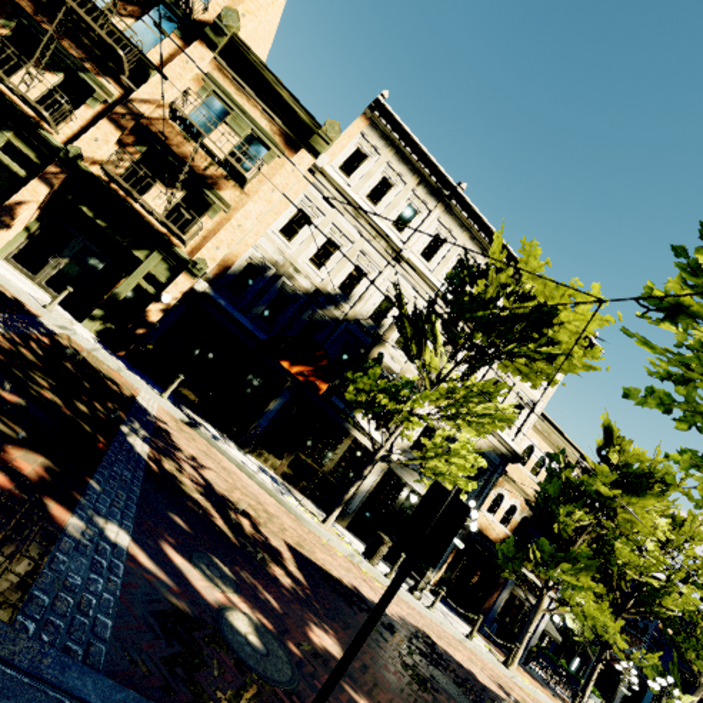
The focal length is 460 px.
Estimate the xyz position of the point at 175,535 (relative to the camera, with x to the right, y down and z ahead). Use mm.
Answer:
(-2107, 2178, 5653)

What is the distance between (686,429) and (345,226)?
14.7m

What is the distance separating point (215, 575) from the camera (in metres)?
5.44

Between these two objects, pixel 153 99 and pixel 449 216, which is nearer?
pixel 153 99

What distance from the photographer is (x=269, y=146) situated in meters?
16.7

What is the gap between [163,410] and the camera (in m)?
13.2

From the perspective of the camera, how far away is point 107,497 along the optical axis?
5160 millimetres

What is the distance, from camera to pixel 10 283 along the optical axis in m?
12.3

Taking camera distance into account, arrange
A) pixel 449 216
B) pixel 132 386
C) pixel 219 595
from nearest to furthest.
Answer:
pixel 219 595 < pixel 132 386 < pixel 449 216

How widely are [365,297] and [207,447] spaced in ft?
29.2

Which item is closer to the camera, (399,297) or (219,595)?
(219,595)

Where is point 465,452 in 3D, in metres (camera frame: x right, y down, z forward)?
(3.58, 3.12, 14.52)

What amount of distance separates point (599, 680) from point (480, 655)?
1416 inches

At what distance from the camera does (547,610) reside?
57.9ft

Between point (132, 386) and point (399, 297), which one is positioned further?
point (399, 297)

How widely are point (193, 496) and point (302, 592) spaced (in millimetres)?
2302

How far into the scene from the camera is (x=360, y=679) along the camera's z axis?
5.92 meters

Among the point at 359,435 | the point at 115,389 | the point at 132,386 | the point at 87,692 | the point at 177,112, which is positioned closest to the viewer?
the point at 87,692

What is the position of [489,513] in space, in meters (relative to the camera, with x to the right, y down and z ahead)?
(6.41, 7.45, 21.60)

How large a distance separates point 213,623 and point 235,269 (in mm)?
14221

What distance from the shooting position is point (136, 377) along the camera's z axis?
13.8 meters

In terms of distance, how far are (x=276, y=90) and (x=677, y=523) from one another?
24.1 m

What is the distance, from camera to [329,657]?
19.0 ft
